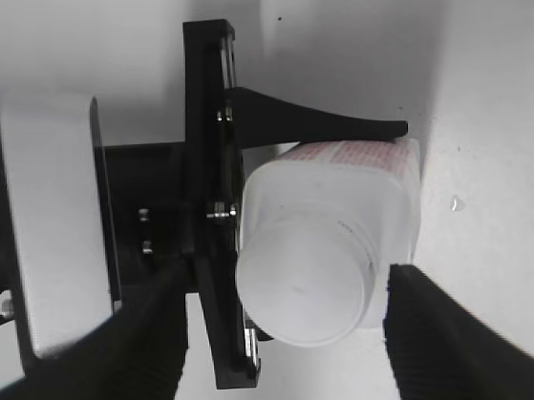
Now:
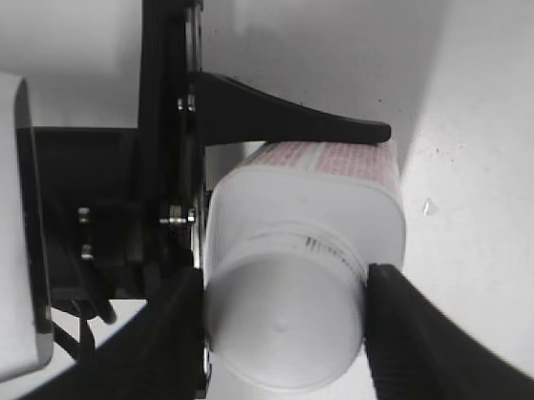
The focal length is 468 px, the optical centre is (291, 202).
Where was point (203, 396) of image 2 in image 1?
[253, 386]
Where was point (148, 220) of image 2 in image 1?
[197, 217]
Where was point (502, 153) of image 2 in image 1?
[520, 146]
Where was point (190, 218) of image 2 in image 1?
[232, 212]
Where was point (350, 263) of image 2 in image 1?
[359, 236]
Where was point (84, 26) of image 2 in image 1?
[139, 63]
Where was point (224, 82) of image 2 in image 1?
[254, 97]
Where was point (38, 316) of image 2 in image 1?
[112, 289]
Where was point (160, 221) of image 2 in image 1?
[207, 215]
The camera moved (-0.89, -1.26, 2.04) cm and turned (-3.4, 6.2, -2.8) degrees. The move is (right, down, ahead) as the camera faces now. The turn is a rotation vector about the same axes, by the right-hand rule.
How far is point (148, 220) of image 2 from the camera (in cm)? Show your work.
Same point in image 1: (197, 217)
Lens distortion: small
Corrected for the turn = (197, 217) rotated by (3.4, -6.2, 2.8) degrees = (143, 183)
Parallax in y = 183 - 220 = -37 px
Pixels from centre = 183 - 202 = -19 px
Depth = (focal length · move down - pixels from centre · move ahead) / parallax = (468 · (-1.26) - (-19) · 2.04) / (-37) = (-589.68 - (-38.76)) / (-37) = -550.92 / (-37) = 14.9 cm
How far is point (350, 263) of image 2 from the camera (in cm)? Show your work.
Same point in image 1: (359, 236)
Lens distortion: small
Corrected for the turn = (359, 236) rotated by (3.4, -6.2, 2.8) degrees = (307, 210)
Parallax in y = 210 - 263 = -53 px
Pixels from centre = 210 - 202 = 8 px
Depth = (focal length · move down - pixels from centre · move ahead) / parallax = (468 · (-1.26) - 8 · 2.04) / (-53) = (-589.68 - 16.32) / (-53) = -606 / (-53) = 11.4 cm
